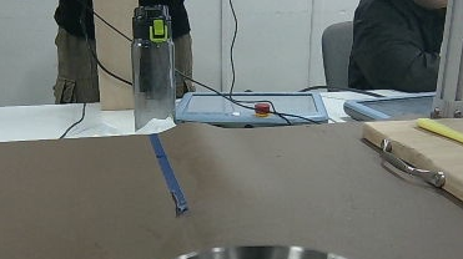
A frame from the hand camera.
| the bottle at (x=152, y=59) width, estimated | 6.5 centimeters |
